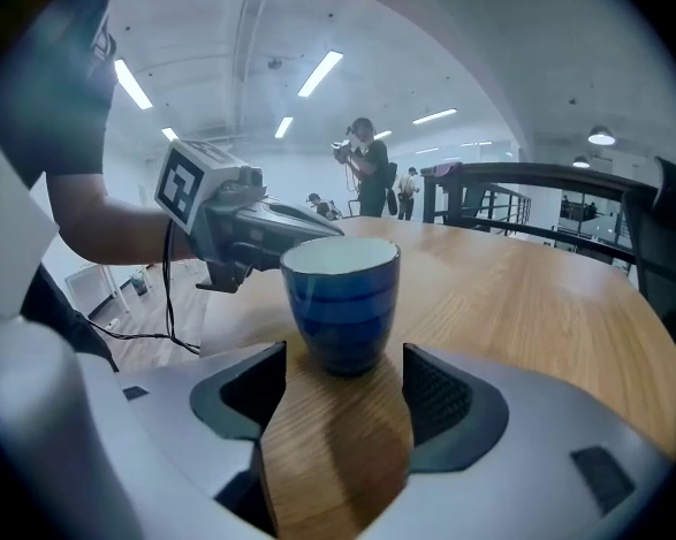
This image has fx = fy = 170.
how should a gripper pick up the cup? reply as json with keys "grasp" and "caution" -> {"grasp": "close the jaws gently around the sides and keep it upright", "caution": "don't squeeze too hard, it may be breakable"}
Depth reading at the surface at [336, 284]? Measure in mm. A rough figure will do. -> 94 mm
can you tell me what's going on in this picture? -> a gripper is open in front of a blue cup on a wooden table, with another gripper device reaching in from the left and people in the background of a bright room.
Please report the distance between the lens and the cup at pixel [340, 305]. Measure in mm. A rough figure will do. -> 98 mm
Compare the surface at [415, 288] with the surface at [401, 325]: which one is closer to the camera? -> the surface at [401, 325]
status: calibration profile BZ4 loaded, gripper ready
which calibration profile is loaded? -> the loaded calibration profile is BZ4.
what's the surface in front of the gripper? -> a wooden tabletop
